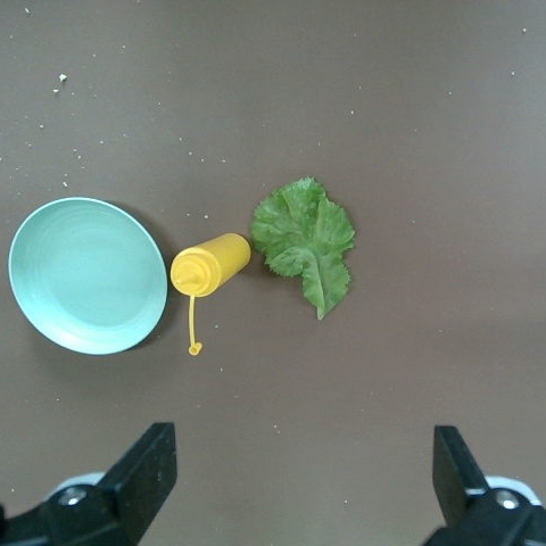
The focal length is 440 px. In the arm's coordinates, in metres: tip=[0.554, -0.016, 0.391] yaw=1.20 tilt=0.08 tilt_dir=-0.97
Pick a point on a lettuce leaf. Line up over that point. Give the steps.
Lettuce leaf: pixel (303, 232)
Where the gripper would land: (340, 266)
Gap right in the image: about -0.044 m
Gap up in the image: about 0.042 m
Image right, in the arm's axes = (cos(yaw), sin(yaw)) = (cos(1.20), sin(1.20)) = (0.362, 0.932)
Image up, in the arm's axes = (-sin(yaw), cos(yaw)) = (-0.932, 0.362)
Move = gap right * image right + gap up * image up = -0.044 * (0.362, 0.932) + 0.042 * (-0.932, 0.362) = (-0.055, -0.026) m
Goal = tip + move = (0.554, -0.016) + (-0.055, -0.026) = (0.499, -0.042) m
Length of the move = sqrt((-0.055)^2 + (-0.026)^2) = 0.061 m
Already lined up (within 0.02 m)? 0.061 >= 0.02, so no
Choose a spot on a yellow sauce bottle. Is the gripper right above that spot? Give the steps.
Yellow sauce bottle: pixel (204, 266)
Where the gripper would land: (340, 266)
Gap right in the image: about -0.120 m
Gap up in the image: about 0.023 m
Image right, in the arm's axes = (cos(yaw), sin(yaw)) = (cos(1.20), sin(1.20)) = (0.362, 0.932)
Image up, in the arm's axes = (-sin(yaw), cos(yaw)) = (-0.932, 0.362)
Move = gap right * image right + gap up * image up = -0.120 * (0.362, 0.932) + 0.023 * (-0.932, 0.362) = (-0.065, -0.104) m
Goal = tip + move = (0.554, -0.016) + (-0.065, -0.104) = (0.489, -0.120) m
Length of the move = sqrt((-0.065)^2 + (-0.104)^2) = 0.123 m
Lined up (within 0.02 m)? 0.123 >= 0.02, so no
